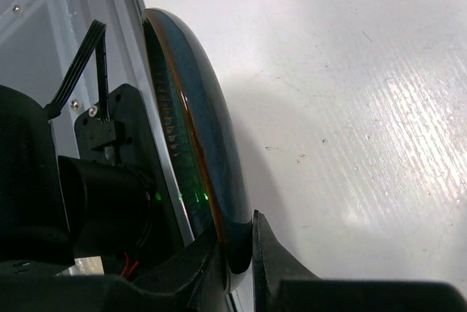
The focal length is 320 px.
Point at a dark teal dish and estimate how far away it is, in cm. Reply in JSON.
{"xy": [195, 120], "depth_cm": 10.4}
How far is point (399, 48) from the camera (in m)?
0.18
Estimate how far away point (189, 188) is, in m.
0.21
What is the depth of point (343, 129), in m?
0.19
